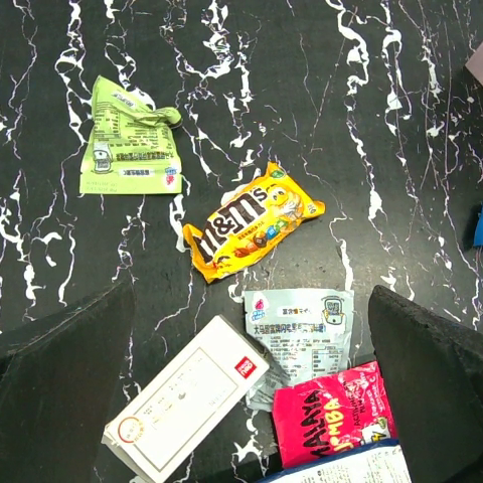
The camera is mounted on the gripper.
what's the side-to-side gap from the fingers to the red packet @ [329, 415]
[a] left by 5.8 cm [b] right by 5.8 cm
[b] right by 5.8 cm
how far do I still have to push forward to be even with the green packet @ [131, 158]
[a] 174.5 cm [b] 19.4 cm [c] 40.4 cm [d] 83.9 cm
[b] 19.4 cm
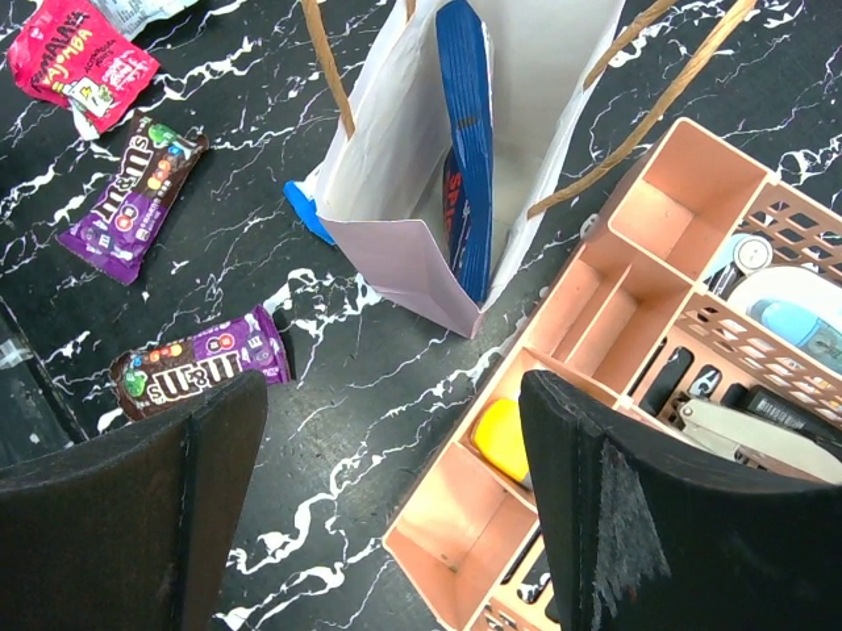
what's the side-to-side gap from the fingers to the red packet @ [69, 55]
[a] right by 26.3 cm [b] left by 26.3 cm
[b] left by 26.3 cm
how far do I still have to push forward to be even with the paper bag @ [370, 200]
[a] 9.0 cm [b] 13.6 cm
[b] 13.6 cm
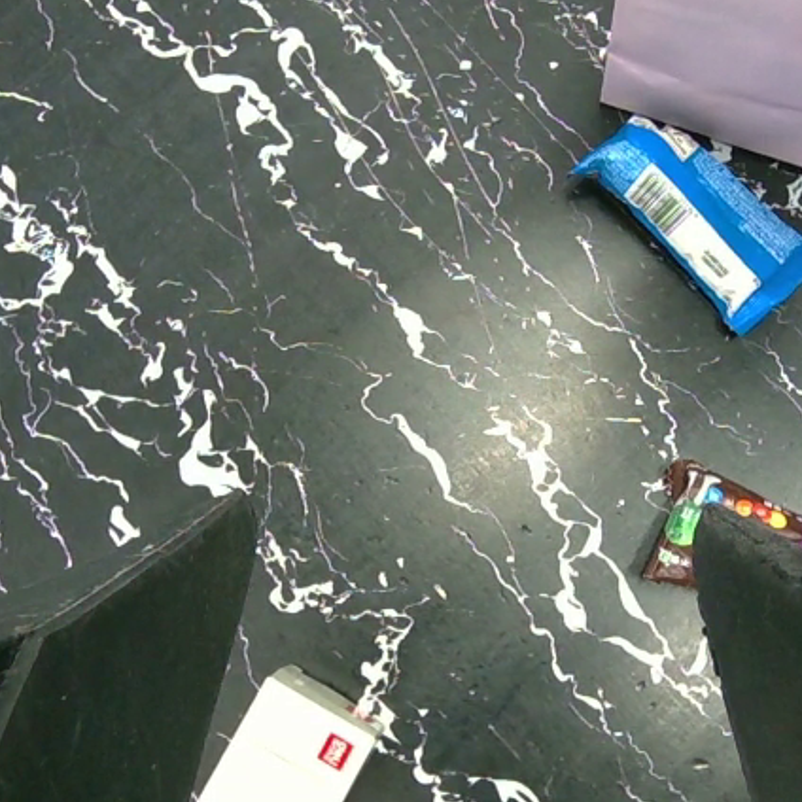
what's the side-to-side gap from the fingers to the blue packet
[a] left by 13.0 cm [b] right by 13.0 cm
[b] right by 13.0 cm
how far do I still have to push forward to be even with the blue packet
[a] 38.2 cm [b] 7.1 cm [c] 21.8 cm [d] 12.4 cm
[c] 21.8 cm
